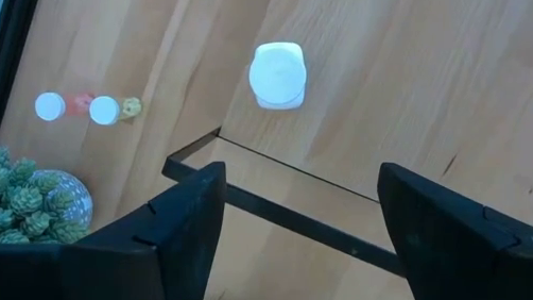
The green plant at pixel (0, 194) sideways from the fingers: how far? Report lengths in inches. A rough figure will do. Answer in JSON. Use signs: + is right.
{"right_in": -10}

